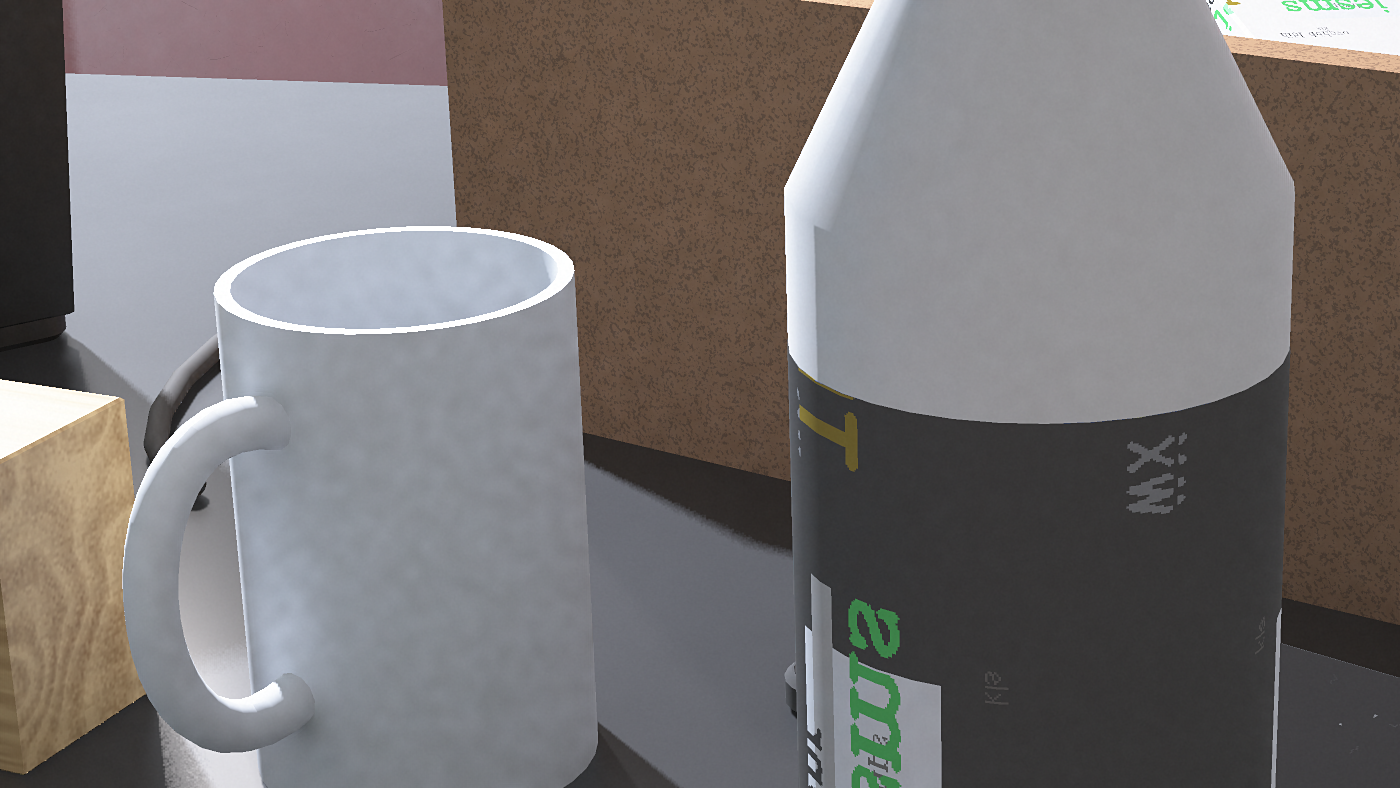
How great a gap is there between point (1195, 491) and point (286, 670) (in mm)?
228

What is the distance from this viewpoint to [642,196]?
72.6cm

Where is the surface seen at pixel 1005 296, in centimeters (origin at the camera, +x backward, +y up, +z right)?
(-37.4, 1.2, 3.9)

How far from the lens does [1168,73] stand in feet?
1.240

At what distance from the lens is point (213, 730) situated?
0.538 metres

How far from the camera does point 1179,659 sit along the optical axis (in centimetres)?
39.4

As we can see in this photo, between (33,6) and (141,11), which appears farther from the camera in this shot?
(141,11)

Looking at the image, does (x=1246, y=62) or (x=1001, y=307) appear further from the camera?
(x=1246, y=62)

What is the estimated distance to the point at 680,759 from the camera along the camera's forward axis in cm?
58.4

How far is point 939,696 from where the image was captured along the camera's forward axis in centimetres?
39.6

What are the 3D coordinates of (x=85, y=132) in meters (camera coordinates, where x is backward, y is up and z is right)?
(-1.076, 0.095, -0.223)

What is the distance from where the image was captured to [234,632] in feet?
2.132

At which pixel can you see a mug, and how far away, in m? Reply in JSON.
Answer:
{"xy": [387, 517], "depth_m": 0.540}

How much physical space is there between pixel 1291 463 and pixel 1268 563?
0.239 m

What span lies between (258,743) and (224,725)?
0.035 ft

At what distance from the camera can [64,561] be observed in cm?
59.0

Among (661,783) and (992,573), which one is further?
(661,783)

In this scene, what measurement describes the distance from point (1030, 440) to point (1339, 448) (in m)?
0.266
